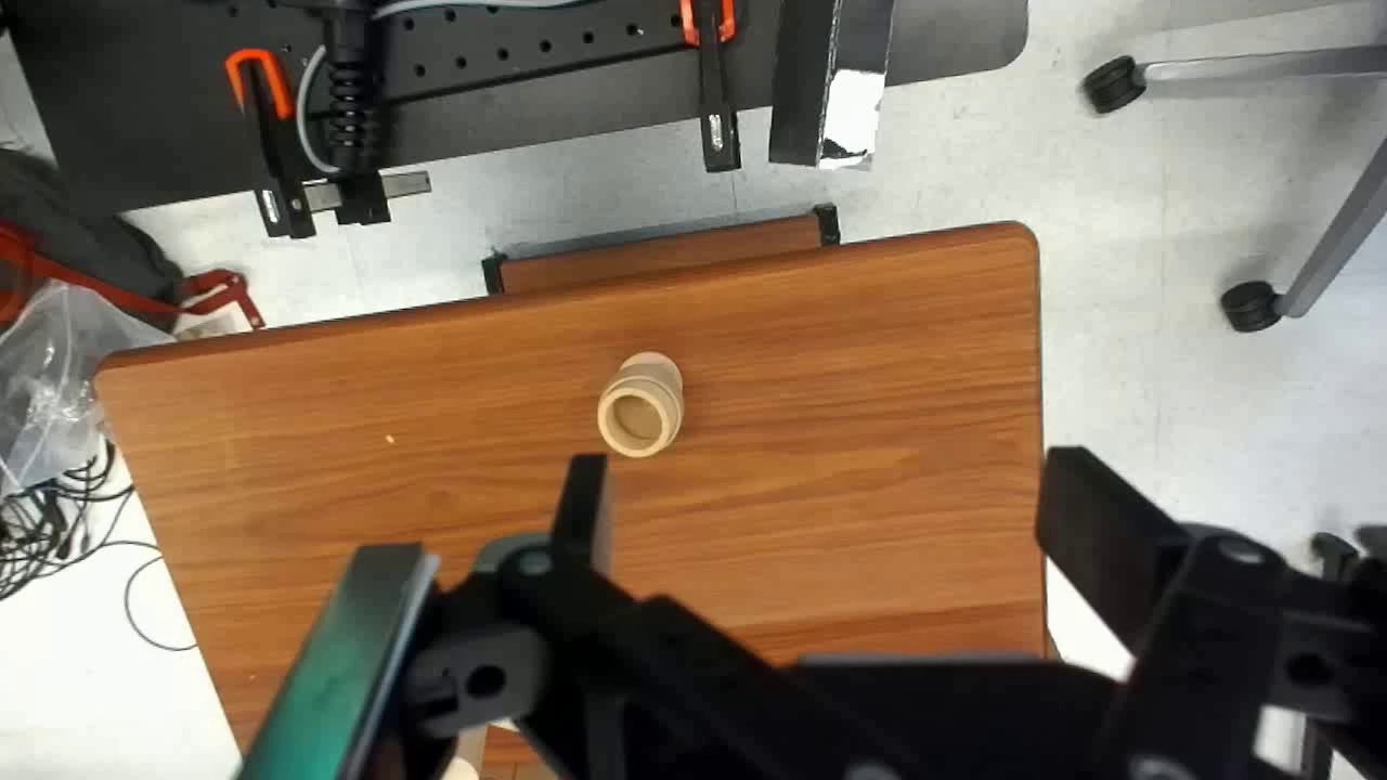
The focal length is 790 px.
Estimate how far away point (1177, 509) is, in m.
1.246
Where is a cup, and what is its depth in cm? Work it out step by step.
Location: (650, 369)
Edges: (597, 409), (684, 401)
Span in the image = √((684 - 597)² + (409 - 401)²) = 87 px
Real span ≈ 4.6 cm
Distance = focal length × real span / span in the image = 790 × 4.6 / 87 = 41.8 cm
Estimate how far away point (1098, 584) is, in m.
0.139
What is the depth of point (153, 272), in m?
1.191
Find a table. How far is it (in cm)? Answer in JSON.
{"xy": [824, 347], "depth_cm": 47.1}
